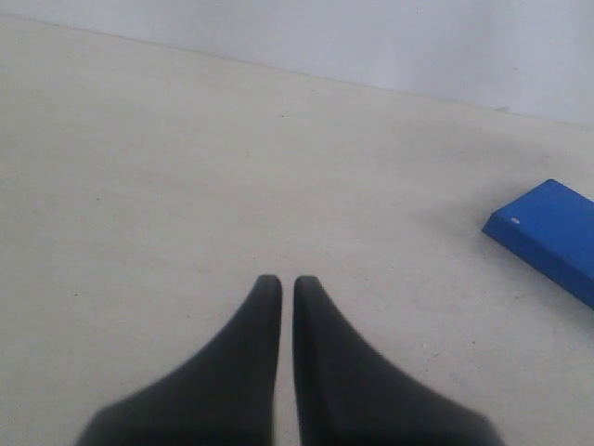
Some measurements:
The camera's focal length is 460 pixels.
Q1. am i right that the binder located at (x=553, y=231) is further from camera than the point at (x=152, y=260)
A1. yes

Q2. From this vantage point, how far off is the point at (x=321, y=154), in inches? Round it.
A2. That's 19 inches.

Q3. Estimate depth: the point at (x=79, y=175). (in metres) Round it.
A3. Around 0.38 metres.

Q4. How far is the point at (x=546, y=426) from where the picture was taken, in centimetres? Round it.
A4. The point at (x=546, y=426) sits about 28 centimetres away.

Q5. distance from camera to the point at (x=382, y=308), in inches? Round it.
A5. Maybe 13 inches.

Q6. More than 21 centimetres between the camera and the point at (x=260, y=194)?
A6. yes

